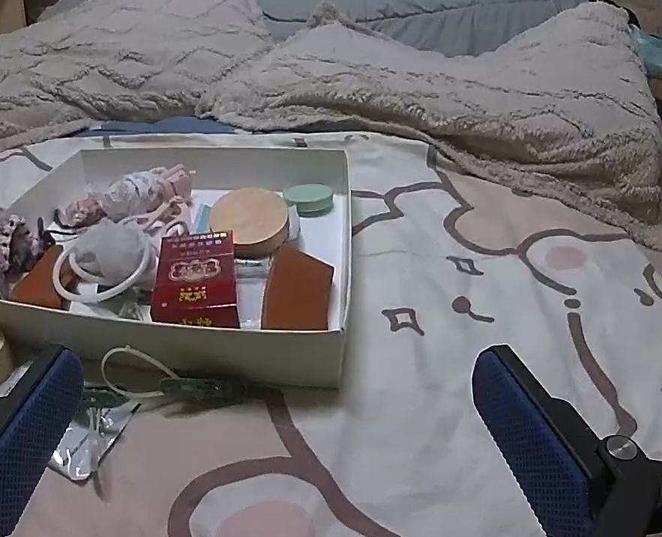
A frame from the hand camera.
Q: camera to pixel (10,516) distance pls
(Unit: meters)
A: 0.061 meters from the camera.
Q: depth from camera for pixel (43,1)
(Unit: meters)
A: About 1.079 meters.
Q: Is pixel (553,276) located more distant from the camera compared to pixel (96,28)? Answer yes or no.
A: no
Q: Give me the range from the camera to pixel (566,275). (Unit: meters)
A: About 0.373 meters from the camera.
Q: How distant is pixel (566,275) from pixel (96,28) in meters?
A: Approximately 0.838 meters.
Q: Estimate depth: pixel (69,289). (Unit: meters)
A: I'd say 0.325 meters.
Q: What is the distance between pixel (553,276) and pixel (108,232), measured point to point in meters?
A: Around 0.371 meters.
